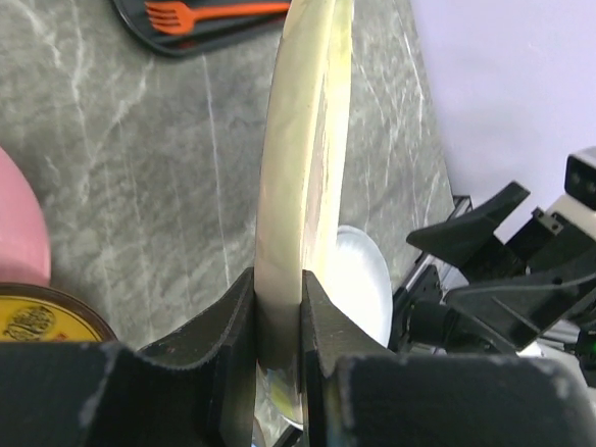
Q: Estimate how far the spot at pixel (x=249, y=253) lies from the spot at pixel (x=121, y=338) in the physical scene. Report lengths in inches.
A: 5.2in
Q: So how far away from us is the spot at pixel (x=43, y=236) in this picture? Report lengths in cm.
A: 22.3cm
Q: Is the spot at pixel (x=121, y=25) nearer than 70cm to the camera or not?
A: yep
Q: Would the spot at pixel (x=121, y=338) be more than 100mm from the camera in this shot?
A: yep
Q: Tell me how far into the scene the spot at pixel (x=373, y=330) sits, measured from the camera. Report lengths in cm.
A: 46.5cm
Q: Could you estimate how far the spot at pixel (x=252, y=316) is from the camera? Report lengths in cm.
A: 10.6cm
